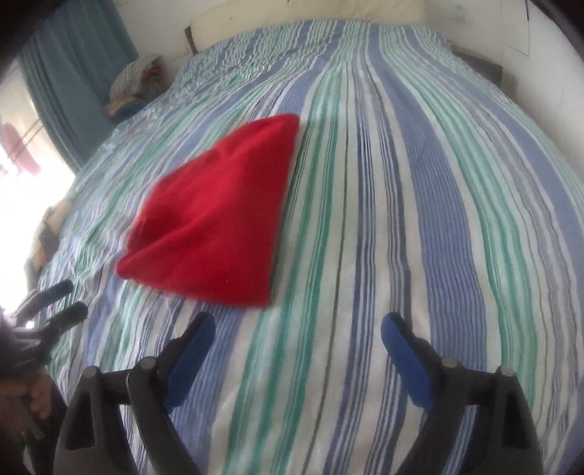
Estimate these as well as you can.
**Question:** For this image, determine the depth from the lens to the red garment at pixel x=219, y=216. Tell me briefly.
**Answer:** Roughly 186 millimetres from the viewpoint.

